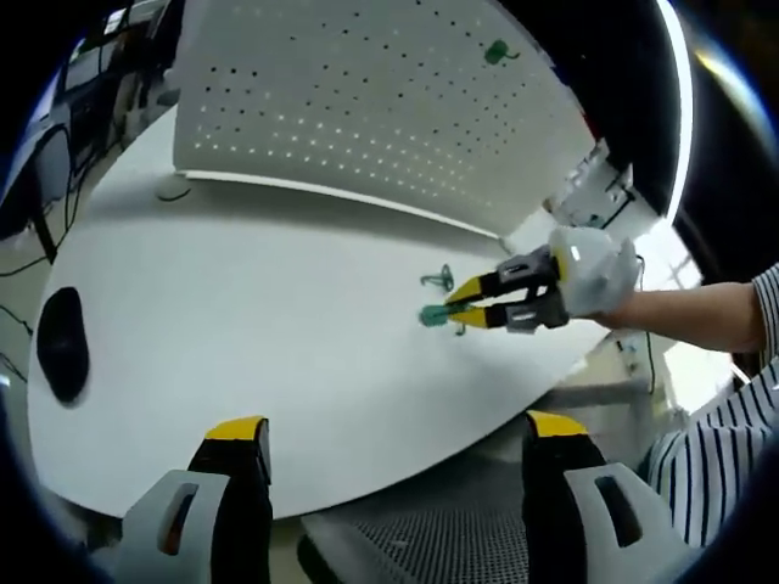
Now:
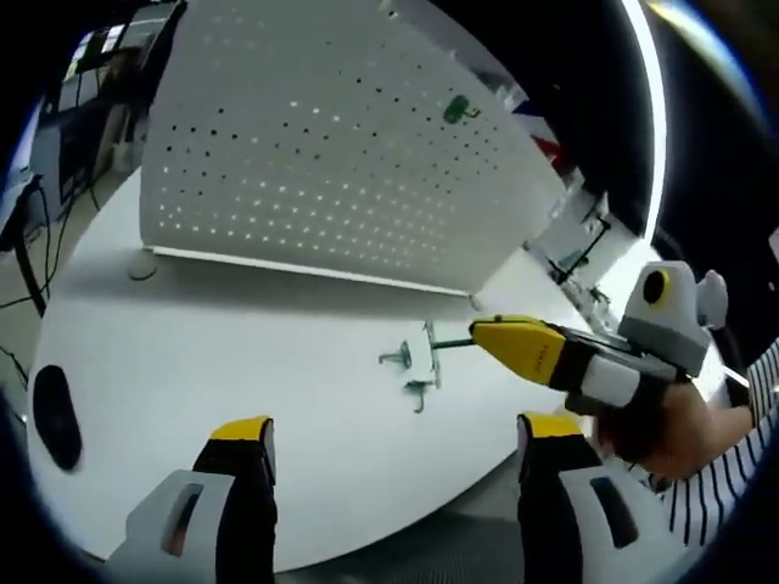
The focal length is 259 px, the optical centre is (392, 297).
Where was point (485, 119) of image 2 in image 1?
[523, 63]
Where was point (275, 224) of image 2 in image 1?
[317, 144]
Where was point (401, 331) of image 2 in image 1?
[437, 259]
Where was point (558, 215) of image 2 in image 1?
[580, 184]
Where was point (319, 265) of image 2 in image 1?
[357, 191]
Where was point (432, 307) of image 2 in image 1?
[466, 243]
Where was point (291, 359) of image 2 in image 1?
[331, 272]
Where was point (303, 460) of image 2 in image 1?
[342, 375]
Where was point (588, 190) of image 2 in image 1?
[612, 164]
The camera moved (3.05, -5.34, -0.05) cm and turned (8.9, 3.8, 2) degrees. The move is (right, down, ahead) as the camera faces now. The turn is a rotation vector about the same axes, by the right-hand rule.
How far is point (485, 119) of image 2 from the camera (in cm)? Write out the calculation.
In image 1: (523, 63)
Lens distortion: too large to triangulate
Estimated depth ~ 28.7 cm
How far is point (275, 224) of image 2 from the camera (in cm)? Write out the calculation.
In image 1: (317, 144)
Lens distortion: too large to triangulate
Estimated depth ~ 30.8 cm
